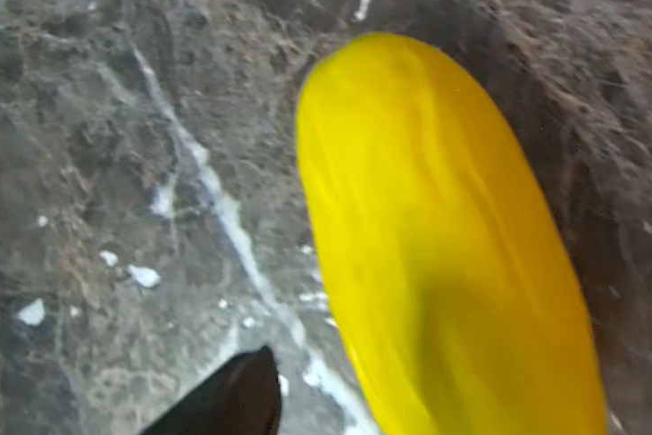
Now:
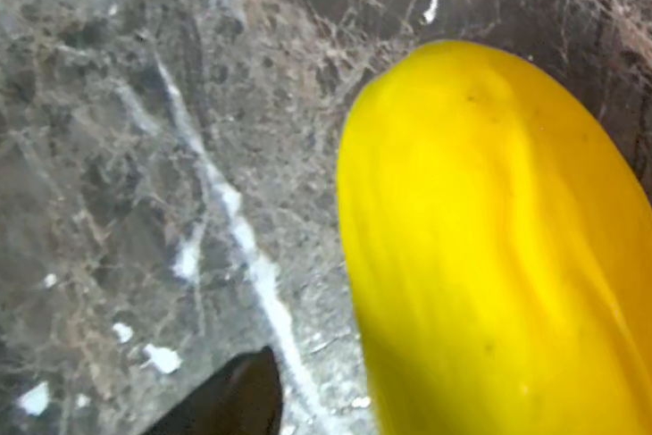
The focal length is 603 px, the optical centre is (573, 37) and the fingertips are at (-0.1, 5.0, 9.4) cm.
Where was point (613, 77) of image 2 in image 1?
[498, 61]
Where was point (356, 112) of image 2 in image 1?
[312, 79]
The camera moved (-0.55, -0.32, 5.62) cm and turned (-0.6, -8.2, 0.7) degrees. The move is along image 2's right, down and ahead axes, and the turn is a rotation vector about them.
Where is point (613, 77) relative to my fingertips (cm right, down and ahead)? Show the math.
In image 1: (498, 61)
Lens distortion: small
Corrected for the turn = (498, 61) rotated by (0.6, 8.2, -0.7) degrees = (585, 55)
Parallax in x = 585 - 613 = -28 px
Pixels from centre = 585 - 573 = 12 px
Depth = (focal length · move right - pixels from centre · move ahead) / parallax = (603 · (-0.55) - 12 · 5.62) / (-28) = (-331.65 - 67.44) / (-28) = -399.09 / (-28) = 14.3 cm
Right of the camera = (x - centre x) · depth / focal length = (613 - 573) · 14.3 / 603 = 0.9 cm
Down from the camera = (y - centre y) · depth / focal length = (77 - 37) · 14.3 / 603 = 0.9 cm
Offset = (right, down, depth) - fingertips = (0.9, 0.9, 14.3) - (-0.1, 5.0, 9.4) = (1.0, -4.1, 4.9) cm
Between the fingers? no
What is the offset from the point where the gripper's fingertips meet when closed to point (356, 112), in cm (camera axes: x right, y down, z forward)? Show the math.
In image 1: (312, 79)
Lens distortion: small
Corrected for the turn = (312, 79) rotated by (0.6, 8.2, -0.7) degrees = (410, 73)
Parallax in x = 410 - 356 = 54 px
Pixels from centre = 410 - 573 = -163 px
Depth = (focal length · move right - pixels from centre · move ahead) / parallax = (603 · (-0.55) - (-163) · 5.62) / 54 = (-331.65 - (-916.06)) / 54 = 584.41 / 54 = 10.8 cm
Right of the camera = (x - centre x) · depth / focal length = (356 - 573) · 10.8 / 603 = -3.9 cm
Down from the camera = (y - centre y) · depth / focal length = (112 - 37) · 10.8 / 603 = 1.3 cm
Offset = (right, down, depth) - fingertips = (-3.9, 1.3, 10.8) - (-0.1, 5.0, 9.4) = (-3.8, -3.7, 1.4) cm
Between the fingers? no
